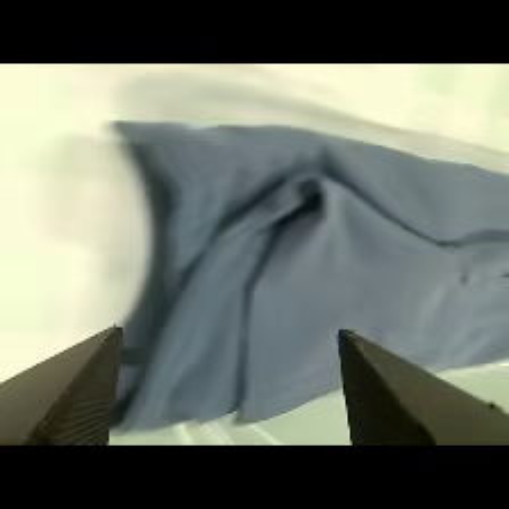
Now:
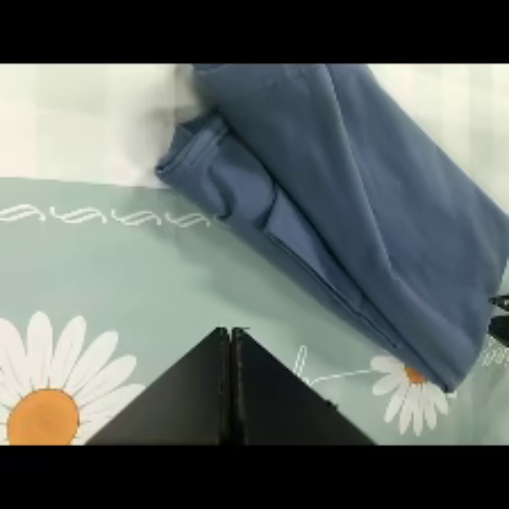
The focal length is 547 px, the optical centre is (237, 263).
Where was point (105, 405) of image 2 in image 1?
out of view
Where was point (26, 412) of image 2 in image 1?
out of view
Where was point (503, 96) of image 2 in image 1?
out of view
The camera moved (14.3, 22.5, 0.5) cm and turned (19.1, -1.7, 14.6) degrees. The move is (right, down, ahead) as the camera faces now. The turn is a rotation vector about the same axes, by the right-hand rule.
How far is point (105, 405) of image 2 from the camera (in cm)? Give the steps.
Match in image 1: out of view, so can't triangulate
Estimated depth: about 31.1 cm
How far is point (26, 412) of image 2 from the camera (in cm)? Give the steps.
Match in image 1: out of view, so can't triangulate
Estimated depth: about 28.7 cm
